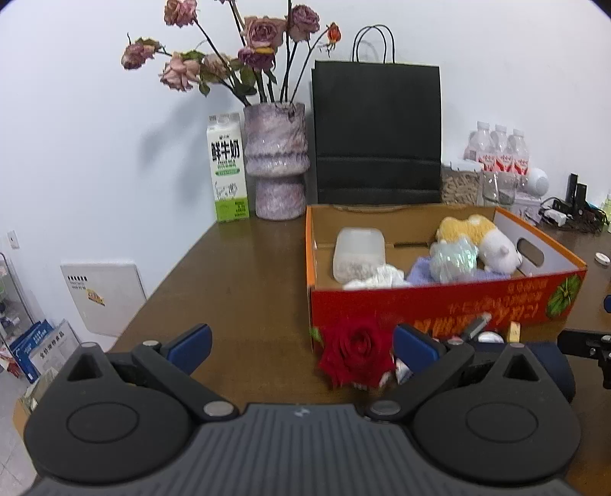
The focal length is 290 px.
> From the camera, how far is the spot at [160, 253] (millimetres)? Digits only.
782
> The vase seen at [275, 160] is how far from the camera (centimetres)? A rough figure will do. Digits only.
53
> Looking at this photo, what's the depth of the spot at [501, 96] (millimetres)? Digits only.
523
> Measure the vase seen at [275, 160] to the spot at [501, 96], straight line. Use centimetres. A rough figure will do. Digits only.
62
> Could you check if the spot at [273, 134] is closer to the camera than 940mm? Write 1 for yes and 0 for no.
1
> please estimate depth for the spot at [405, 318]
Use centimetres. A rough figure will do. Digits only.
22
